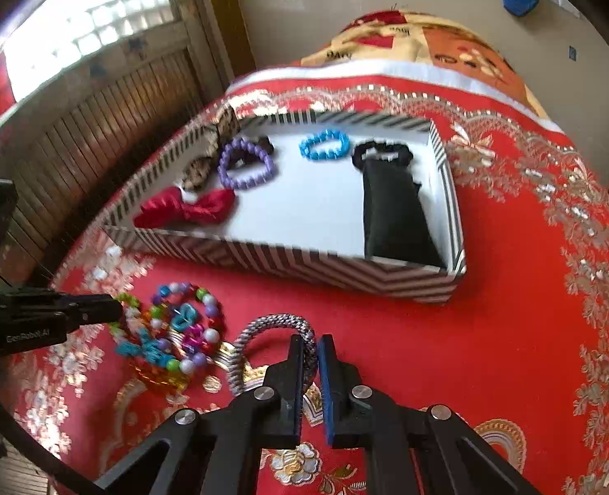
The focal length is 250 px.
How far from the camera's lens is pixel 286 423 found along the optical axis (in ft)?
0.21

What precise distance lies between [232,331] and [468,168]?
0.29 meters

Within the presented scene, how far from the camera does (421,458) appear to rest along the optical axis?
5.1 cm

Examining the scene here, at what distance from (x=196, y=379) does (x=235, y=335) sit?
4.0 centimetres

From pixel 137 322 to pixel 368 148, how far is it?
10.71 inches

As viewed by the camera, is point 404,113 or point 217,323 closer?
point 217,323

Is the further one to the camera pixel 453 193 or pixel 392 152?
pixel 392 152

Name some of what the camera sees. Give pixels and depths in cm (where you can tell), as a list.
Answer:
- striped box [303,262]: 15.0 cm
- grey woven bracelet [278,322]
- slatted wooden wall [77,122]
- red floral tablecloth [530,316]

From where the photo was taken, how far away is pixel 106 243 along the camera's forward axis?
259 millimetres

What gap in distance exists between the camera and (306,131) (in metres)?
0.31

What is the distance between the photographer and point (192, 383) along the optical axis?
0.443 feet

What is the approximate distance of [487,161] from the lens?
247mm

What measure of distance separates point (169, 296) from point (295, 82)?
425 millimetres

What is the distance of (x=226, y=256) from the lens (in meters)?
0.17

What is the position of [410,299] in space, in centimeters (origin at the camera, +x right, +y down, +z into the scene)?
(6.8, 3.2, 15.0)

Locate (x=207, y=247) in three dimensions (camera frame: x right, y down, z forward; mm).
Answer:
(-68, -1, 170)

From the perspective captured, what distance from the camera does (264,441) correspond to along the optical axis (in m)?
0.06

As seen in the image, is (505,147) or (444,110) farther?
(444,110)
